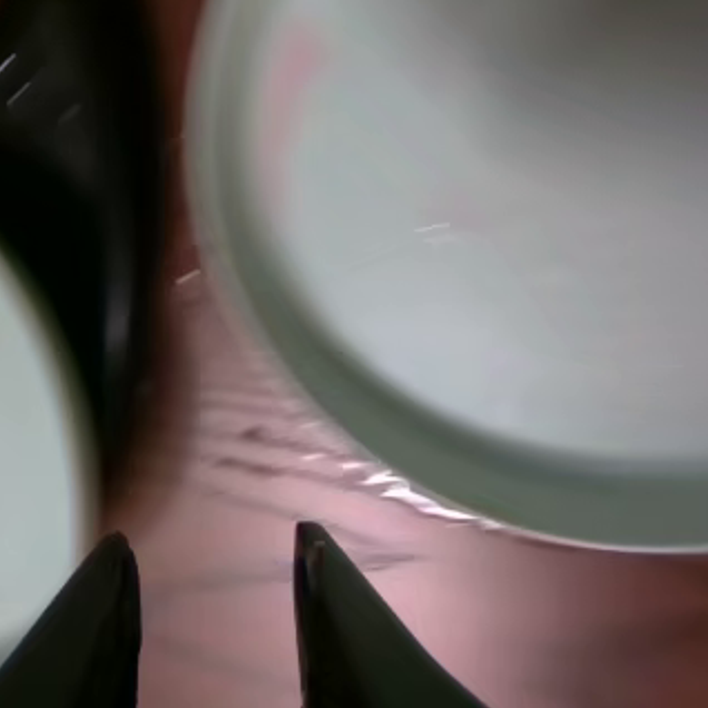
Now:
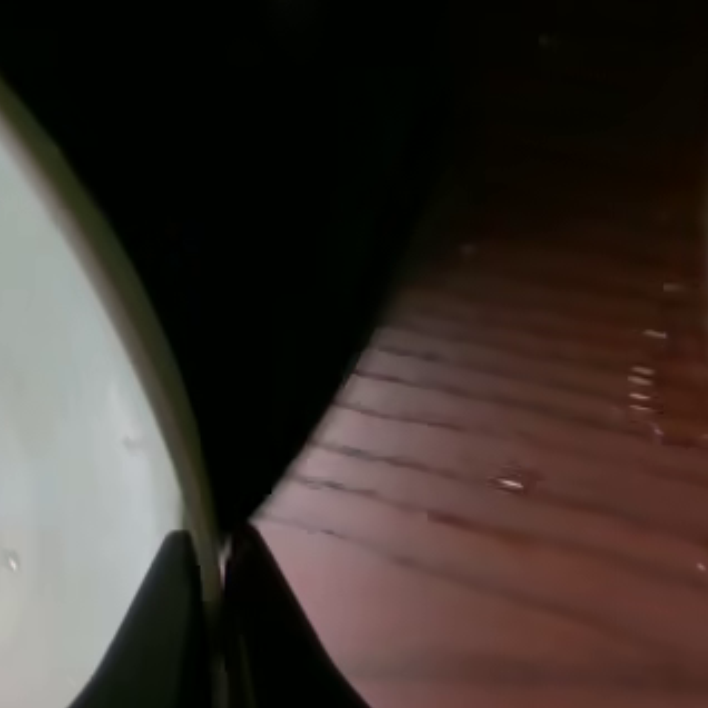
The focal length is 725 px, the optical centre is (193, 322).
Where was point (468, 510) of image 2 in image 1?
[236, 458]
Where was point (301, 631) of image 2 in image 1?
on the gripper
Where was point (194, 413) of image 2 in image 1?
[91, 409]
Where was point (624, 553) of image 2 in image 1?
[316, 474]
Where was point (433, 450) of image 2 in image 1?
[209, 423]
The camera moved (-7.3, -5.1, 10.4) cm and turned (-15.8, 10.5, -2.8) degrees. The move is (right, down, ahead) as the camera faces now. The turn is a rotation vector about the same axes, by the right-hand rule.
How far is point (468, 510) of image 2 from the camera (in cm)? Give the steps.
Match in image 1: (236, 458)
Lens distortion: small
Corrected for the turn = (236, 458) rotated by (15.8, -10.5, 2.8) degrees = (100, 255)
Disparity in x = 100 - 468 = -368 px
Pixels from centre = 100 - 193 = -93 px
Depth = (focal length * move right - pixels from centre * move ahead) / disparity = (725 * (-7.3) - (-93) * 10.4) / (-368) = (-5292.5 - (-967.2)) / (-368) = -4325.3 / (-368) = 11.8 cm
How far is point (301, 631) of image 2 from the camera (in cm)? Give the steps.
Match in image 1: it moves with the camera, so can't triangulate
Depth by eye ≈ 6.7 cm
